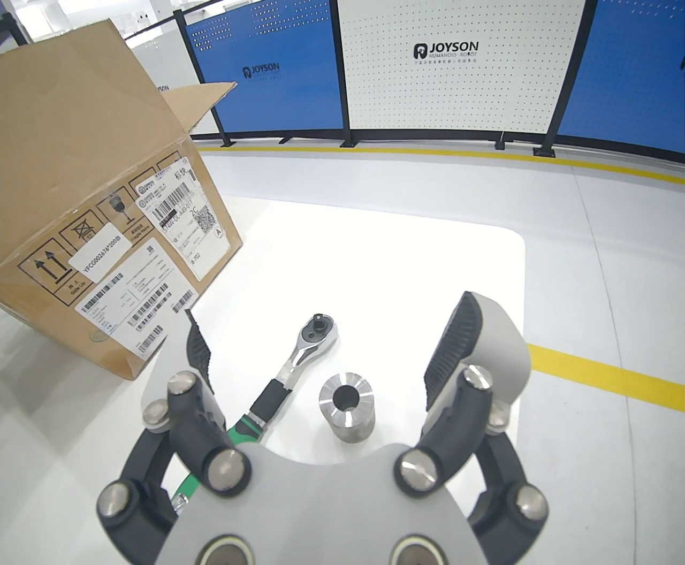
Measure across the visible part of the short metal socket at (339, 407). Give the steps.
True size ≈ 3.7 cm
Edge pixels: (320, 409), (374, 406)
Size in pixels = √((374 − 320)² + (409 − 406)²) = 54 px
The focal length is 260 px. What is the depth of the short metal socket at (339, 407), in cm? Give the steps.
Distance from the camera = focal length × true size ÷ size in pixels = 260 × 3.7 ÷ 54 = 17.8 cm
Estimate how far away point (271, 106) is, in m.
2.32
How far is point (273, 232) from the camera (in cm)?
40.6
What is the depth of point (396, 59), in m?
1.76
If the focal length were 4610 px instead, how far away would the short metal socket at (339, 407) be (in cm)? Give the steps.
Distance from the camera = focal length × true size ÷ size in pixels = 4610 × 3.7 ÷ 54 = 315.9 cm
